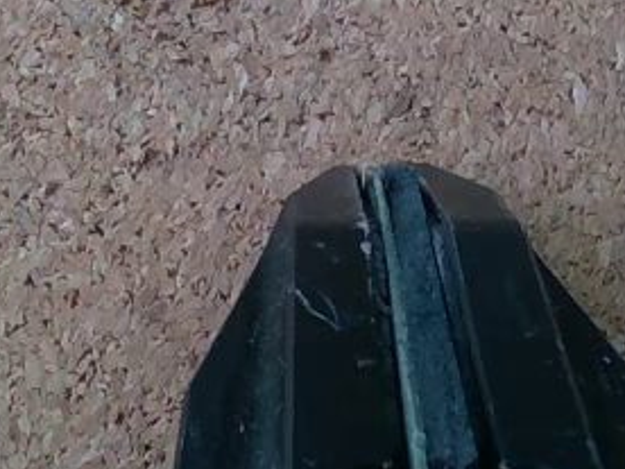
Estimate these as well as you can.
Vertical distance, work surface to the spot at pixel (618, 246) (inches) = 0.0
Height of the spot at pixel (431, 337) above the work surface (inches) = 1.4
